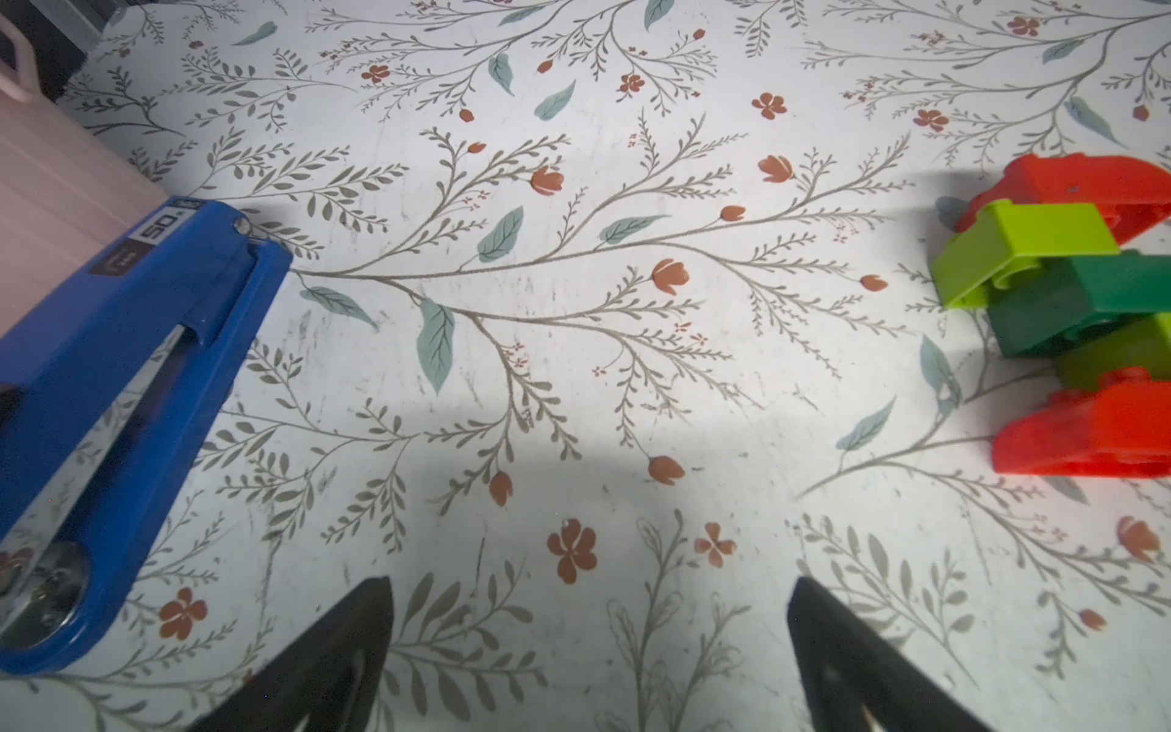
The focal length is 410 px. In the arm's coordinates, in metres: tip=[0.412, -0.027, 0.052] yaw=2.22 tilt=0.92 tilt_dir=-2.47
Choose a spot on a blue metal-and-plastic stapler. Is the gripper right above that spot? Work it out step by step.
Blue metal-and-plastic stapler: pixel (127, 380)
Where the gripper would land: (588, 592)
Offset right in the image ≈ -0.147 m
Offset up in the image ≈ 0.059 m
Image right, in the arm's axes = (cos(yaw), sin(yaw)) = (cos(2.22), sin(2.22)) = (-0.605, 0.797)
Image up, in the arm's axes = (-sin(yaw), cos(yaw)) = (-0.797, -0.605)
Move = offset right * image right + offset up * image up = -0.147 * (-0.605, 0.797) + 0.059 * (-0.797, -0.605) = (0.042, -0.153) m
New position = tip + move = (0.412, -0.027) + (0.042, -0.153) = (0.454, -0.180) m
Length of the move = sqrt(0.042^2 + (-0.153)^2) = 0.159 m
Lined up (within 0.02 m)? 0.159 >= 0.02, so no
